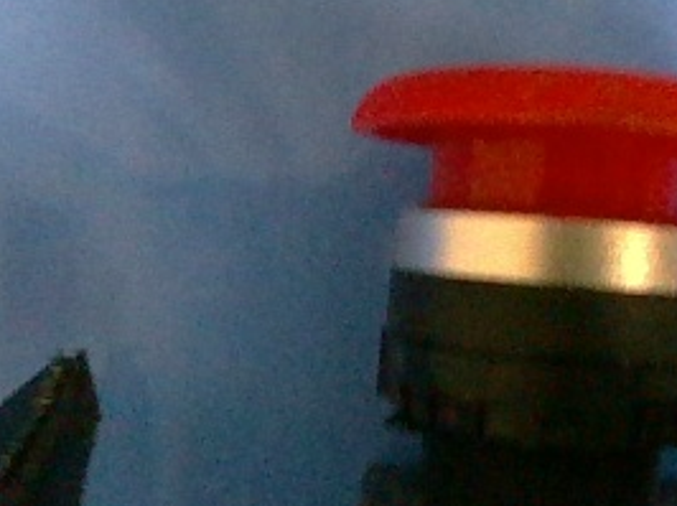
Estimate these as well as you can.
Operator: Assess if the button @ (568,118) is at a larger distance from the camera than point (324,31). Reply YES or NO.
Robot: NO
Operator: Range to point (665,270) (cm)? Tell me briefly.
Robot: Maybe 9 cm.
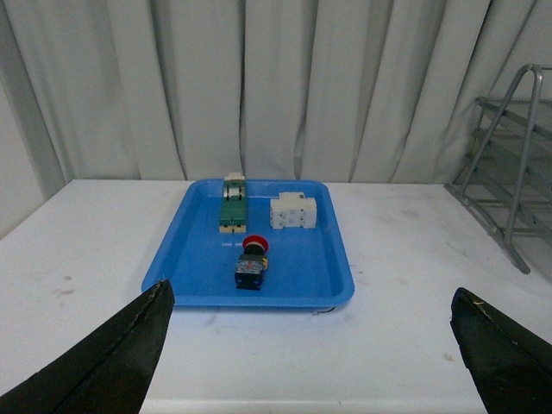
Operator: Assess if the button @ (251,264) is at a larger distance from the camera than point (125,368). Reply YES or NO.
Robot: YES
Operator: Range to point (366,113) (cm)? Tell me briefly.
Robot: Maybe 66 cm.
